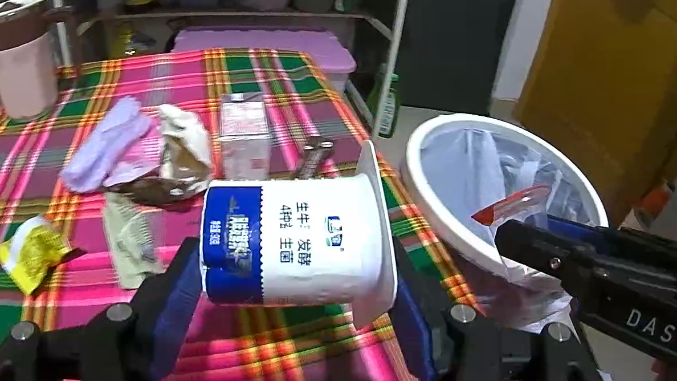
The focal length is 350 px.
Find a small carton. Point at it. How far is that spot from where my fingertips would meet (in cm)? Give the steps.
Where the fingertips would meet: pixel (288, 243), depth ~ 13.1 cm
Small carton: pixel (244, 137), depth ~ 24.3 cm
Forward = object depth - fingertip depth = 24.3 - 13.1 = 11.2 cm
Right of the fingertips ~ -3.1 cm
Down from the fingertips ~ -4.5 cm
Straight-line distance = sqrt(forward**2 + right**2 + down**2) = sqrt(11.2**2 + (-3.1)**2 + (-4.5)**2) = 12.5 cm
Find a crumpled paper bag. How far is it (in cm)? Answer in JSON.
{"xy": [182, 148], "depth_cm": 24.0}
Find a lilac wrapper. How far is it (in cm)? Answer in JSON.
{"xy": [105, 148], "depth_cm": 26.8}
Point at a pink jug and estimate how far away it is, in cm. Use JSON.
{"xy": [20, 57], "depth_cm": 28.3}
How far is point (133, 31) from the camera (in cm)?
116.7
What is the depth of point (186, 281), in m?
0.10
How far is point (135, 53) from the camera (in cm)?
117.3
